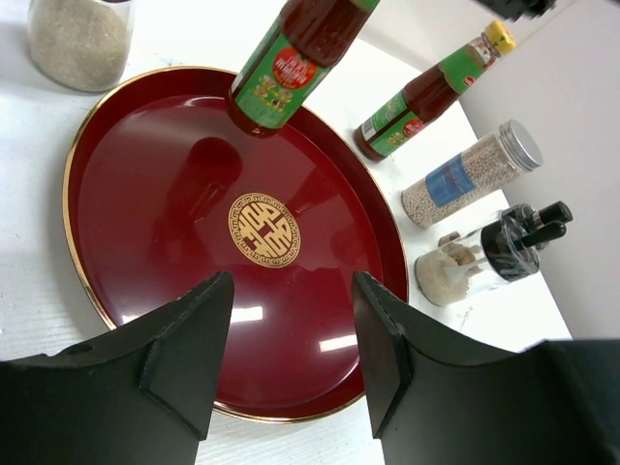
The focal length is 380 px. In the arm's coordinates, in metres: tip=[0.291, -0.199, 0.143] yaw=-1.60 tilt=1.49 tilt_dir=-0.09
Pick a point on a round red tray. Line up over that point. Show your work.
Round red tray: pixel (177, 199)
Where the gripper would land: (174, 356)
Error right in the picture ≈ -0.021 m
Error up in the picture ≈ 0.114 m
Picture right, in the arm's axes = (cos(yaw), sin(yaw)) = (cos(-1.60), sin(-1.60)) = (-0.029, -1.000)
Picture up, in the arm's axes = (-sin(yaw), cos(yaw)) = (1.000, -0.029)
Move = error right × picture right + error up × picture up = -0.021 × (-0.029, -1.000) + 0.114 × (1.000, -0.029) = (0.115, 0.018) m
New position = tip + move = (0.291, -0.199) + (0.115, 0.018) = (0.406, -0.181) m
Distance to move = √(0.115² + 0.018²) = 0.116 m
Lined up before the move (within 0.02 m)? 0.116 ≥ 0.02, so no
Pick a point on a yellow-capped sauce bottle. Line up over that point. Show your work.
Yellow-capped sauce bottle: pixel (422, 101)
Where the gripper would land: (174, 356)
Error right in the picture ≈ 0.180 m
Error up in the picture ≈ 0.279 m
Picture right, in the arm's axes = (cos(yaw), sin(yaw)) = (cos(-1.60), sin(-1.60)) = (-0.029, -1.000)
Picture up, in the arm's axes = (-sin(yaw), cos(yaw)) = (1.000, -0.029)
Move = error right × picture right + error up × picture up = 0.180 × (-0.029, -1.000) + 0.279 × (1.000, -0.029) = (0.274, -0.188) m
New position = tip + move = (0.291, -0.199) + (0.274, -0.188) = (0.565, -0.387) m
Distance to move = √(0.274² + (-0.188)²) = 0.332 m
Lined up before the move (within 0.02 m)? 0.332 ≥ 0.02, so no
